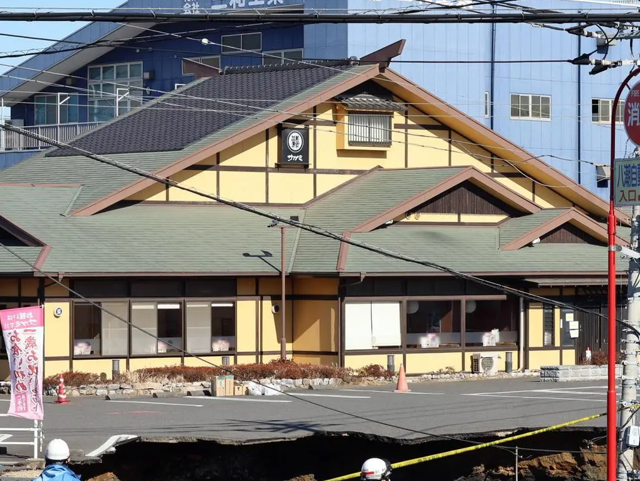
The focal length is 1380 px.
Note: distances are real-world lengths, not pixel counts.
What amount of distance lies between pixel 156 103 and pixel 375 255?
11.9 meters

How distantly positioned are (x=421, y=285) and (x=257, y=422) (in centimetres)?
1240

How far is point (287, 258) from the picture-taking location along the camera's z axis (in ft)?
124

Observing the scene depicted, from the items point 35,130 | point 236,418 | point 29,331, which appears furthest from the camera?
point 35,130

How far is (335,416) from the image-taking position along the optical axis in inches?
1087

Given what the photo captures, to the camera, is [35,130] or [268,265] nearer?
[268,265]

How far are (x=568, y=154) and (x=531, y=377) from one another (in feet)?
100

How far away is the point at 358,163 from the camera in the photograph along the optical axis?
1666 inches

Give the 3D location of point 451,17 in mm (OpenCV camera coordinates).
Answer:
(1253, -2111, 13222)

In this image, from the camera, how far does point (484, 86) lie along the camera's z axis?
6556cm

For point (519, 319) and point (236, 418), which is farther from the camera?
point (519, 319)

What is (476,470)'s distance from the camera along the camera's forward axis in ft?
82.0

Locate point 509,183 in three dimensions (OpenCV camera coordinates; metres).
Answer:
(5.99, -1.80, 43.71)

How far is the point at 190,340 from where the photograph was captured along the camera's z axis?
36.6 metres

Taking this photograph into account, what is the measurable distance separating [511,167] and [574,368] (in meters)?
9.32

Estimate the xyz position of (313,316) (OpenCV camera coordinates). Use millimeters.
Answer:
(-170, 2079, 37823)

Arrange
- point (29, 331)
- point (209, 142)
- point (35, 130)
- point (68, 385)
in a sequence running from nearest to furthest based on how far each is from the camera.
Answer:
point (29, 331), point (68, 385), point (209, 142), point (35, 130)

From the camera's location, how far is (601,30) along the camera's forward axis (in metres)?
18.2

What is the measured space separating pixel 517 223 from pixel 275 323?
8268 millimetres

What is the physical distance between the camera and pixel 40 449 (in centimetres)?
2368

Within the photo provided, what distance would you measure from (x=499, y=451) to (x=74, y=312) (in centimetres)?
1367

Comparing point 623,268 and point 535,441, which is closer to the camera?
point 535,441

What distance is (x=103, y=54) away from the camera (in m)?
69.9
